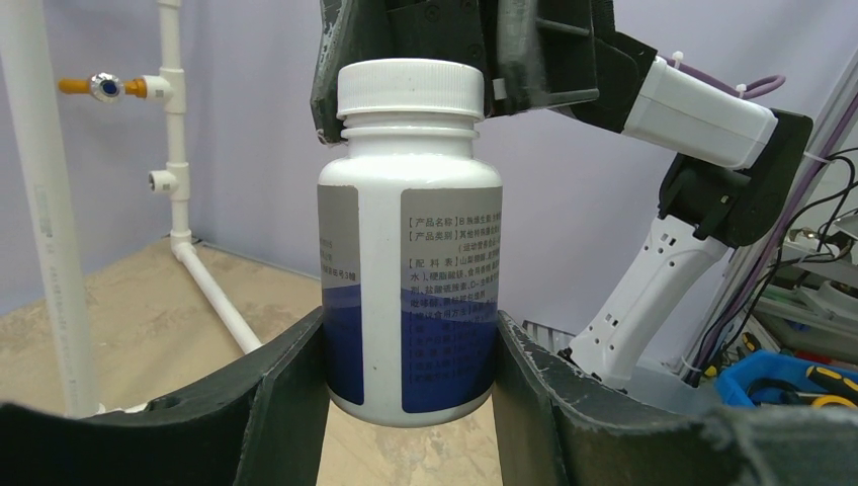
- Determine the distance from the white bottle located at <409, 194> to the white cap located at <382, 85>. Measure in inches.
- 1.0 in.
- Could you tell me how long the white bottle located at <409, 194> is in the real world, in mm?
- 88 mm.
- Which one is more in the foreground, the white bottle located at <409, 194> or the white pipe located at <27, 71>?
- The white bottle.
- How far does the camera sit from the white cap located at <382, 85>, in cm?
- 9.8 cm.
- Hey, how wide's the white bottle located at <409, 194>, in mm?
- 46 mm.
